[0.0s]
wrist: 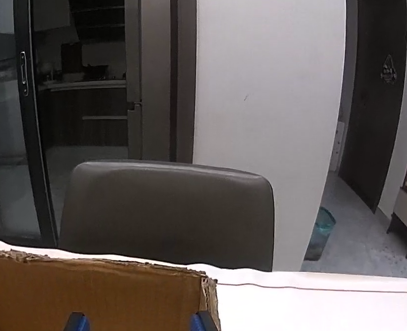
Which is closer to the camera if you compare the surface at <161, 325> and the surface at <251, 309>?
The surface at <161, 325>.

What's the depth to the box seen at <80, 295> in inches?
Around 8 inches.

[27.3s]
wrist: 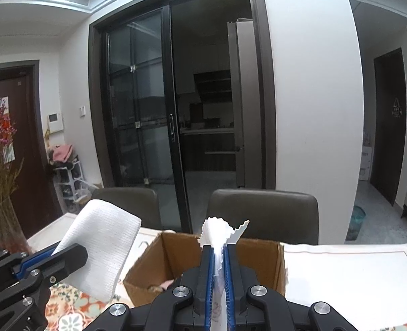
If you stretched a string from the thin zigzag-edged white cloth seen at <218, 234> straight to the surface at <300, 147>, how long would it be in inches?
Around 48 inches.

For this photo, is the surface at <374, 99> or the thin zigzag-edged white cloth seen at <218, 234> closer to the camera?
The thin zigzag-edged white cloth seen at <218, 234>.

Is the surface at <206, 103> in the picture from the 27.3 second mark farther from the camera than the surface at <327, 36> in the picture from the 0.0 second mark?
Yep.

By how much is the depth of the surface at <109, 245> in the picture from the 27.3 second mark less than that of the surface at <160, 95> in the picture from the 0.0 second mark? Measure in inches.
47 inches.

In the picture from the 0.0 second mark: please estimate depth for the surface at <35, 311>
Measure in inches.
Around 8 inches.

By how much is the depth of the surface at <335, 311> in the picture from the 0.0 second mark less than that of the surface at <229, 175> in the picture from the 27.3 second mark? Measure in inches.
116 inches.

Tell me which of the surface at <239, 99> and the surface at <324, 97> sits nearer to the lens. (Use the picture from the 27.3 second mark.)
The surface at <324, 97>.

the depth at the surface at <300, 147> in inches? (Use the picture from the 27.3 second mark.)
Around 47 inches.

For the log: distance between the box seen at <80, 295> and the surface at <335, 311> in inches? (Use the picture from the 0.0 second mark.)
Around 14 inches.

